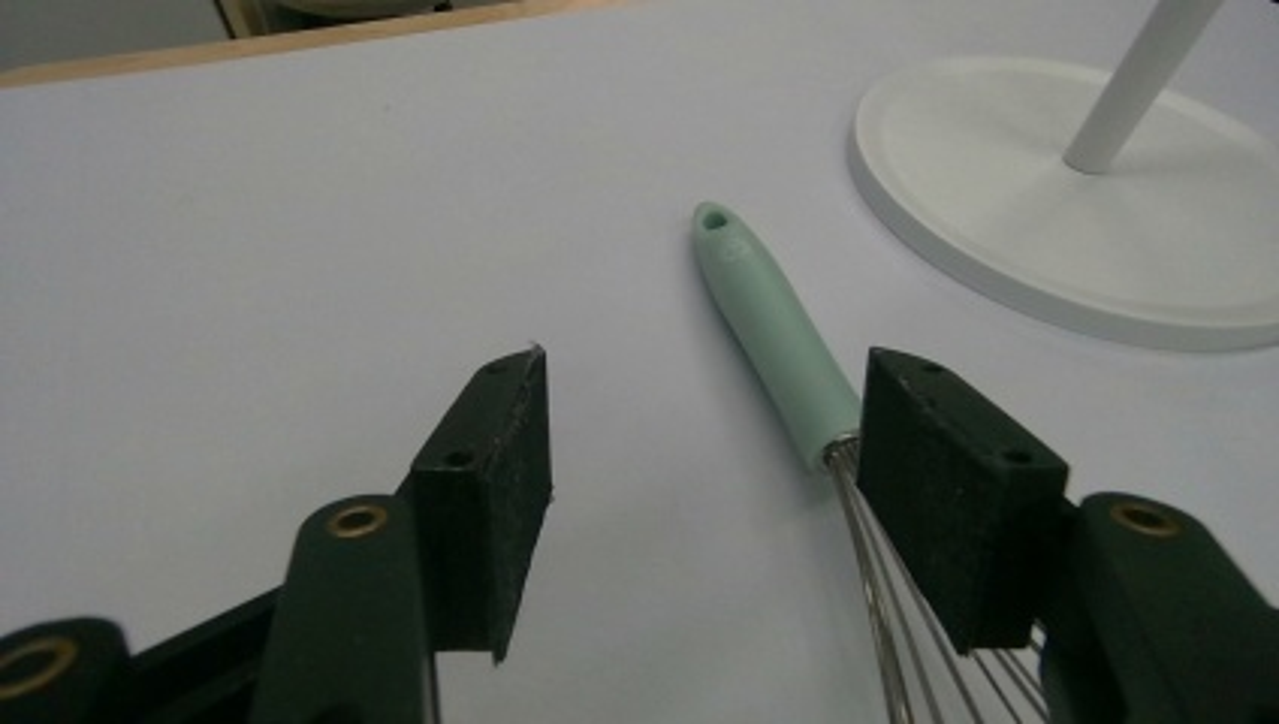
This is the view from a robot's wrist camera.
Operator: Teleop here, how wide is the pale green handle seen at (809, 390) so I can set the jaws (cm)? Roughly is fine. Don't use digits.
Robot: Two centimetres
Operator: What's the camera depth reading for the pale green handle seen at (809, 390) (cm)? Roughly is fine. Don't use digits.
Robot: Nineteen centimetres
